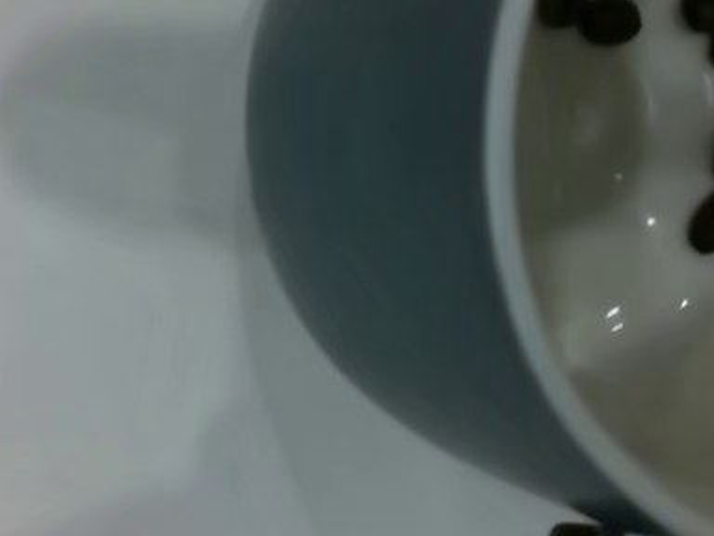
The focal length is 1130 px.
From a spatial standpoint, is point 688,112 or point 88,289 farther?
point 688,112

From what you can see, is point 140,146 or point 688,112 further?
point 688,112

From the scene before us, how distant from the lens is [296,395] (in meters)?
0.183

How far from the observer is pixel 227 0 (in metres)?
0.172

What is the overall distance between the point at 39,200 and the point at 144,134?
0.060 ft

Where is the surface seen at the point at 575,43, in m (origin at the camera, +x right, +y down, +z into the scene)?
(0.035, -0.036, 0.186)

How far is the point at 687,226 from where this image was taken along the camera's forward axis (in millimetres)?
194

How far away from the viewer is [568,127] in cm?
18.8

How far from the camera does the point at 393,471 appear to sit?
0.619 feet

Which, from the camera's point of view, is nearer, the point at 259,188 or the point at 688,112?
the point at 259,188

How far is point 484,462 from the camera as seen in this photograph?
179 mm

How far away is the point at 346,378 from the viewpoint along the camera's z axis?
0.604ft

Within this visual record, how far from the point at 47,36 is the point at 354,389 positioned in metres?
0.073

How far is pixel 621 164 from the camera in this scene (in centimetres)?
19.1

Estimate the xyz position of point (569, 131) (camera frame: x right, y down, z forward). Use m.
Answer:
(0.035, -0.023, 0.188)

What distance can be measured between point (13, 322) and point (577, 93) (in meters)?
0.097

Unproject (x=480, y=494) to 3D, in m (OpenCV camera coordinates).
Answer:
(0.021, 0.039, 0.193)

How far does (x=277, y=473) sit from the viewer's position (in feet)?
0.602

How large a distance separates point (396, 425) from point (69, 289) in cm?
5.8

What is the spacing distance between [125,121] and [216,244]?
0.076ft

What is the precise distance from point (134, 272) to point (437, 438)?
2.12 inches
